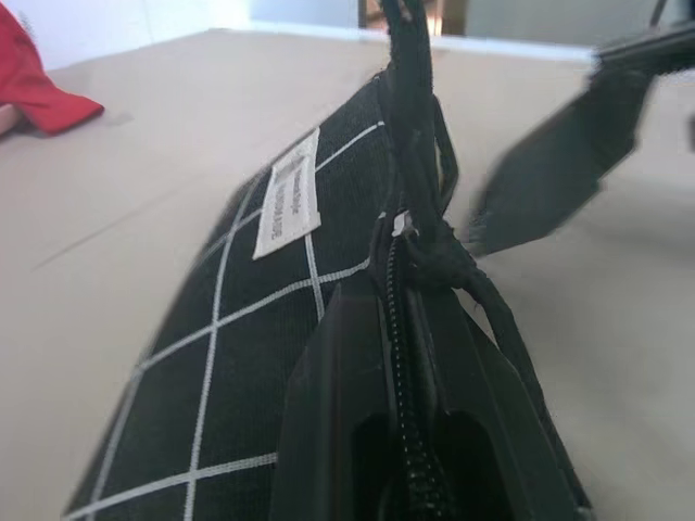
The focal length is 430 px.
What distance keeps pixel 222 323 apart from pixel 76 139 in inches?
12.37

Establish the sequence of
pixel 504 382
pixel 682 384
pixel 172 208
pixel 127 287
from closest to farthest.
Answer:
1. pixel 504 382
2. pixel 682 384
3. pixel 127 287
4. pixel 172 208

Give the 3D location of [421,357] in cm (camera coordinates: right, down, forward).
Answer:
(1.1, 1.5, 6.4)

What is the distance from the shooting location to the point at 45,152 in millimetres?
338

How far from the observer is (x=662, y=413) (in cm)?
13.9

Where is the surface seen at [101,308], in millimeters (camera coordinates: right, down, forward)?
(-108, 22, 185)

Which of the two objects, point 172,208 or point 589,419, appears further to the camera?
point 172,208

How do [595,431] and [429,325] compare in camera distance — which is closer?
[429,325]

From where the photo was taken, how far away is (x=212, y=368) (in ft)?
0.409

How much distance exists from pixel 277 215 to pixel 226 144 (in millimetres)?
198

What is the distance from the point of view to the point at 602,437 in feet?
0.435

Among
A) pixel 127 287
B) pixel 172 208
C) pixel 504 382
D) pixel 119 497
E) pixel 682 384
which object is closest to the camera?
pixel 504 382

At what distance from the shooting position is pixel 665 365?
0.503 ft

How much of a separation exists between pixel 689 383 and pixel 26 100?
0.475 m

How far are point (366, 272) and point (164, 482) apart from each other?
83mm

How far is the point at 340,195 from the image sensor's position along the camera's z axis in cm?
13.7

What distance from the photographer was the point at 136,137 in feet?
1.171

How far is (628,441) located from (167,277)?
19.0 centimetres

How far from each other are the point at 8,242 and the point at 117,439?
17.2 cm

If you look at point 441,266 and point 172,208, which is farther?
point 172,208

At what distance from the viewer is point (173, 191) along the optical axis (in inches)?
10.81

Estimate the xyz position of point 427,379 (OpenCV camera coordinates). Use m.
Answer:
(0.011, 0.017, 0.061)

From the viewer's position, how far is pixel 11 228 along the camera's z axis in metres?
0.245
